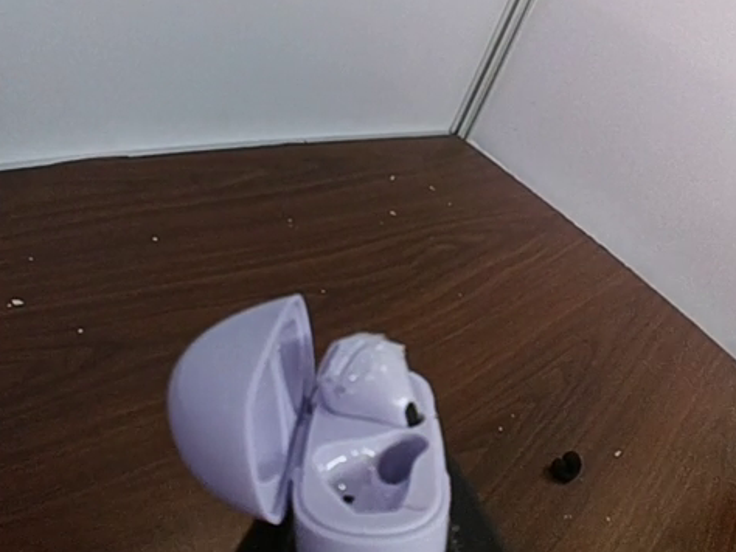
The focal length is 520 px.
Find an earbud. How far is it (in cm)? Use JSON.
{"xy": [364, 383], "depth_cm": 7.6}
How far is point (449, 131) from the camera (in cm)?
95.3
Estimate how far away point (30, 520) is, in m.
0.21
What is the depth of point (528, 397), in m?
0.43
